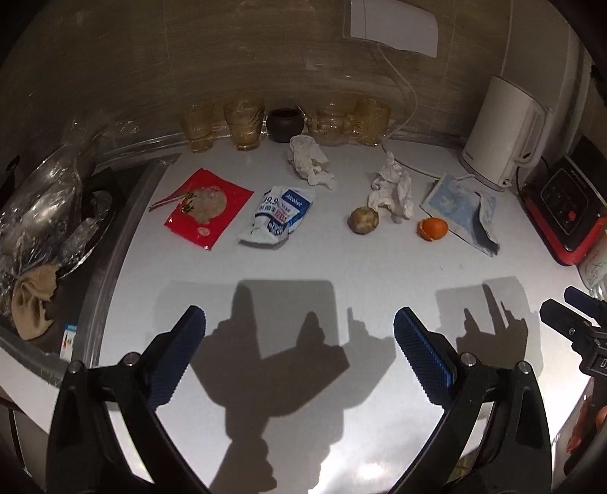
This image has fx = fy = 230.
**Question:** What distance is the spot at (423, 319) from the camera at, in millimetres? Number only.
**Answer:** 207

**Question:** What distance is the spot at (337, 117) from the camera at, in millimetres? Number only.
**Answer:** 388

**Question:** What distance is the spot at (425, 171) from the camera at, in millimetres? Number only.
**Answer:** 380

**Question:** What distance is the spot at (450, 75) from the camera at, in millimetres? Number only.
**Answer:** 342

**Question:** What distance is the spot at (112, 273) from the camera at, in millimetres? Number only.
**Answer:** 224

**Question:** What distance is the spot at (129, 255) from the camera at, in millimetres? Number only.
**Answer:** 245

